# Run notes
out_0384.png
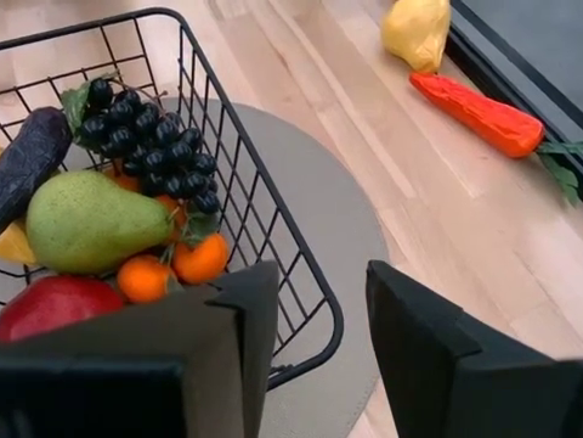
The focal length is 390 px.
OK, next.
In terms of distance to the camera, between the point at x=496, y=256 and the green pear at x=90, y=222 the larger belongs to the point at x=496, y=256.
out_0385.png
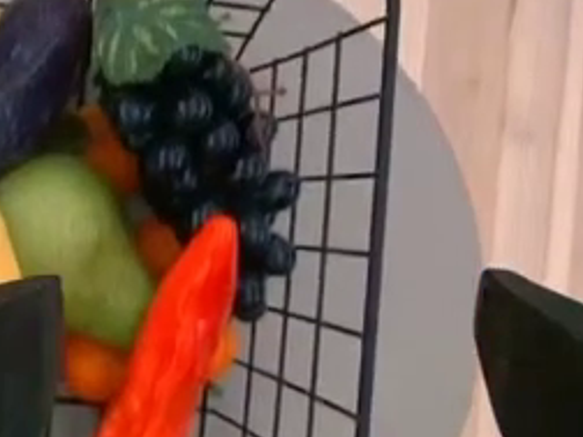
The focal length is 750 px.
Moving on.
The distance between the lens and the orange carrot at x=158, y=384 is 11.5 inches.
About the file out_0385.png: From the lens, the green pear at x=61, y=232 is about 11.1 inches away.
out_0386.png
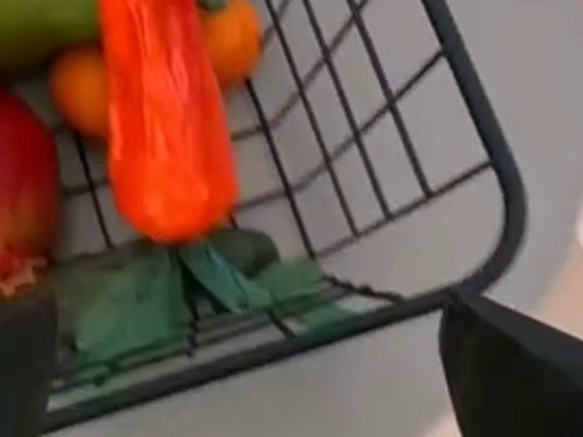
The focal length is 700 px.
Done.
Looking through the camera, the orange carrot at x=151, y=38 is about 8.4 inches away.
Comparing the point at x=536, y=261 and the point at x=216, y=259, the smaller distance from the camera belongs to the point at x=216, y=259.
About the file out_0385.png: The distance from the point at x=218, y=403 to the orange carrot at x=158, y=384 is 4.0 inches.
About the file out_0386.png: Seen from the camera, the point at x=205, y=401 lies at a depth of 10.9 inches.
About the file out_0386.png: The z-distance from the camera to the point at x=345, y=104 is 11.2 inches.
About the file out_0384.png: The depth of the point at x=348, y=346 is 12.5 inches.
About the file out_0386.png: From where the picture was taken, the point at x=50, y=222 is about 9.8 inches away.
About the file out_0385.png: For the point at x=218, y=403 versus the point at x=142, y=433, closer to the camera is the point at x=142, y=433.
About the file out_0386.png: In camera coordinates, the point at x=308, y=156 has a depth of 11.7 inches.
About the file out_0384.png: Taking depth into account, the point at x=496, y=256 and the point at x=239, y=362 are 14.2 inches apart.
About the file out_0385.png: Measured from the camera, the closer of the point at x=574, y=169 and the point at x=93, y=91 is the point at x=93, y=91.
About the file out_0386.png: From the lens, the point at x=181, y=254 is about 9.7 inches away.
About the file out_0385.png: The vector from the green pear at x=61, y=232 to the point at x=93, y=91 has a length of 2.6 inches.
